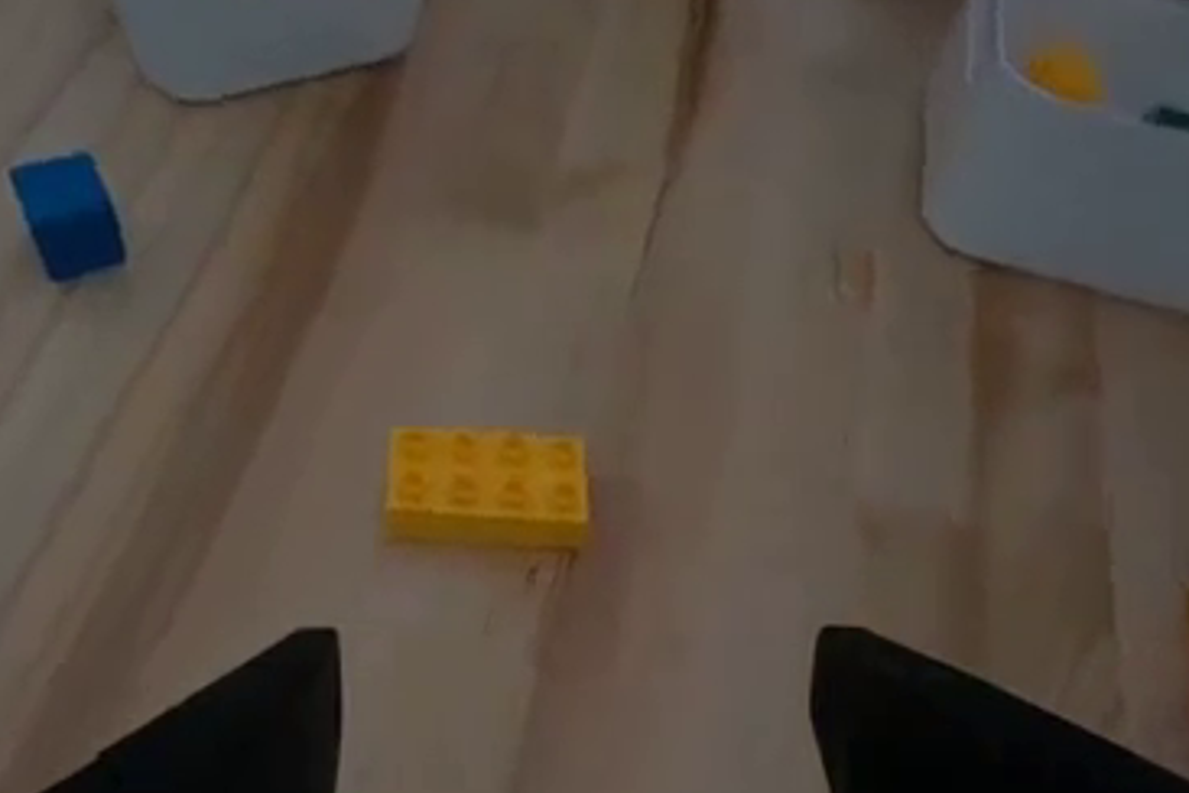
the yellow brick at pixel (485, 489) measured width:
4 cm
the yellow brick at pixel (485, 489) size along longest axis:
7 cm
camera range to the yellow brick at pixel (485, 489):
33 cm
